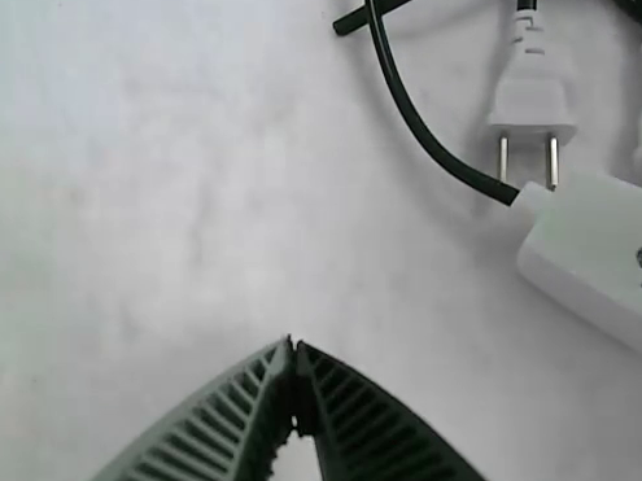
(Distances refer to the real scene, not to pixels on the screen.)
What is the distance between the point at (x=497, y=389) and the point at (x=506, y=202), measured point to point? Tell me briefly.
Around 4.3 cm.
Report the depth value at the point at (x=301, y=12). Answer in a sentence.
The point at (x=301, y=12) sits about 15.9 cm away.
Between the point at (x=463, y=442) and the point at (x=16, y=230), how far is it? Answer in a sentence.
The distance is about 12.6 cm.
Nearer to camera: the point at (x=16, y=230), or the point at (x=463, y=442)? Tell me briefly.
Should be the point at (x=463, y=442).
